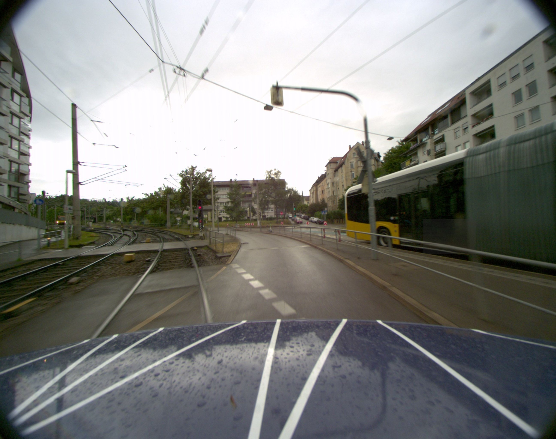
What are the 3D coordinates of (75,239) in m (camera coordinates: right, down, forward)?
(-18.30, 1.61, 17.57)

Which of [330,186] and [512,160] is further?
[330,186]

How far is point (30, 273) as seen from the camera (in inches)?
305

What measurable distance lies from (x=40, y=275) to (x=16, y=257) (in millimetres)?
5762

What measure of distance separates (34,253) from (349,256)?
17.5 m

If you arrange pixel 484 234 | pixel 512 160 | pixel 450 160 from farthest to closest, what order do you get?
1. pixel 450 160
2. pixel 484 234
3. pixel 512 160

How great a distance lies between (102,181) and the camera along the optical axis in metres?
19.4

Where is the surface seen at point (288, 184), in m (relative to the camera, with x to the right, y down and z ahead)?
(2.43, -9.65, 51.18)

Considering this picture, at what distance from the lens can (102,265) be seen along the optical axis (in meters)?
8.88

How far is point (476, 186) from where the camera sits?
518cm

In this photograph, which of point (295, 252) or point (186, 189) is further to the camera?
point (186, 189)

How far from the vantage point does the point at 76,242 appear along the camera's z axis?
15584 millimetres

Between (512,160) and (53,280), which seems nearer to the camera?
(512,160)

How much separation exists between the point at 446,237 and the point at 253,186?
6916 centimetres

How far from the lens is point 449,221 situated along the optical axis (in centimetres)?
588

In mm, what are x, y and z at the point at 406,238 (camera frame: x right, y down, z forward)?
(5120, 672, 7866)

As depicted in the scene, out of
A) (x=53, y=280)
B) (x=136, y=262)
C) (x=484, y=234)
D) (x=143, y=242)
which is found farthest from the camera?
(x=143, y=242)

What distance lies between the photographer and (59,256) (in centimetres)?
1030

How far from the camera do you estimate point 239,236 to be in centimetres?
2076

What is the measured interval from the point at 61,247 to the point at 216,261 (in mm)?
12980

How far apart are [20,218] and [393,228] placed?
25960mm

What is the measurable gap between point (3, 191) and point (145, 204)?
30237 mm

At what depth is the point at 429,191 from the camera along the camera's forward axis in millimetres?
6475
